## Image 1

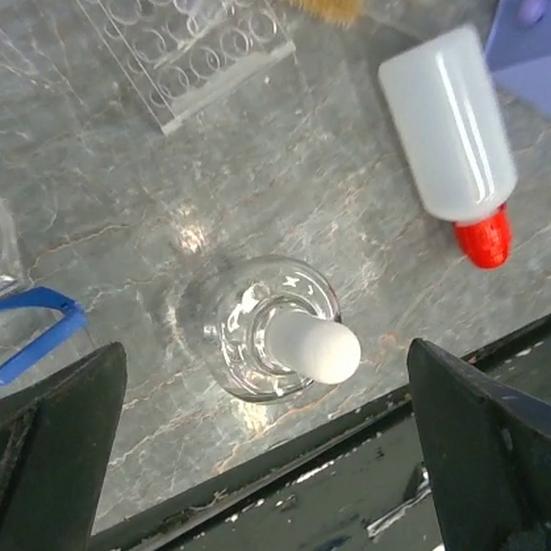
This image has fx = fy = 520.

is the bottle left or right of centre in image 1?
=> right
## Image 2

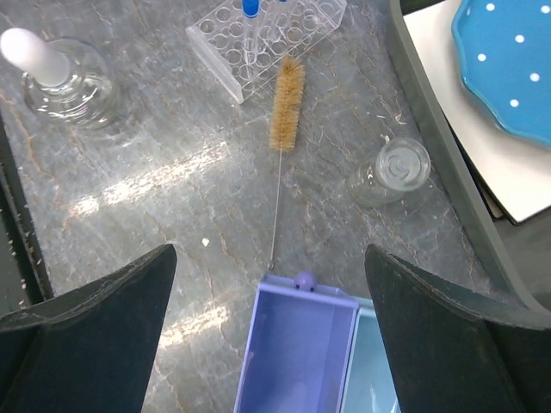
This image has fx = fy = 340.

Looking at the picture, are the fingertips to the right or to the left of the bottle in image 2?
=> right
